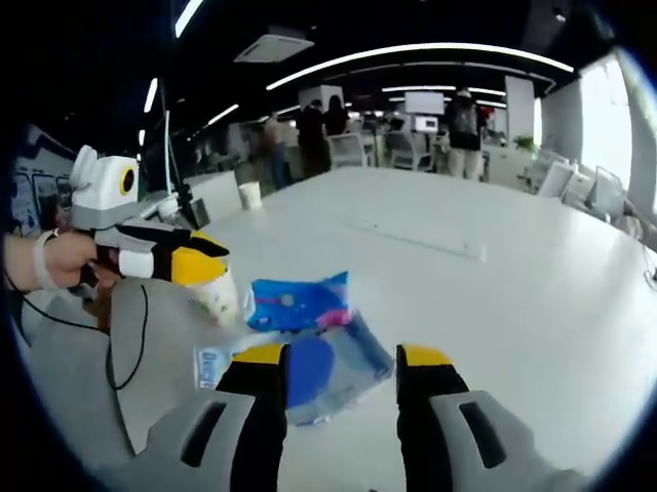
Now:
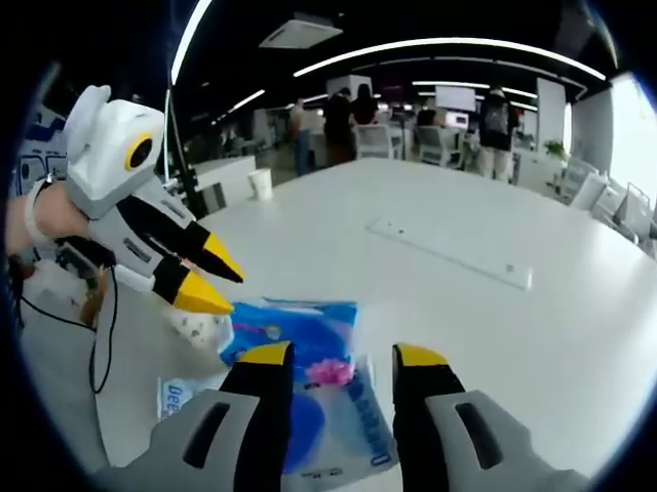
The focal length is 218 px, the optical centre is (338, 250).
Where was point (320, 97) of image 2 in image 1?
[293, 109]
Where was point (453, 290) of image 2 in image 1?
[418, 263]
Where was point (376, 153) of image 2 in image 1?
[350, 161]
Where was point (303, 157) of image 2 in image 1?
[279, 169]
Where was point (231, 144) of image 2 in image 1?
[207, 159]
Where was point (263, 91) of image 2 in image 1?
[237, 106]
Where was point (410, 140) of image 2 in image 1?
[382, 147]
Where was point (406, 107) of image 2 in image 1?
[377, 113]
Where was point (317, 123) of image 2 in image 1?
[291, 135]
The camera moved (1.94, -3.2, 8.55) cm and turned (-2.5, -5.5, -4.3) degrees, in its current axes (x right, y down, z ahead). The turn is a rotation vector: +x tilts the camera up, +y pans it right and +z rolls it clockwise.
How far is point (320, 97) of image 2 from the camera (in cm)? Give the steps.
Match in image 1: (293, 109)
Lens distortion: too large to triangulate
Depth: about 414.8 cm
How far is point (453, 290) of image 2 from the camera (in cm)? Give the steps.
Match in image 1: (418, 263)
Lens distortion: too large to triangulate
Depth: about 24.2 cm
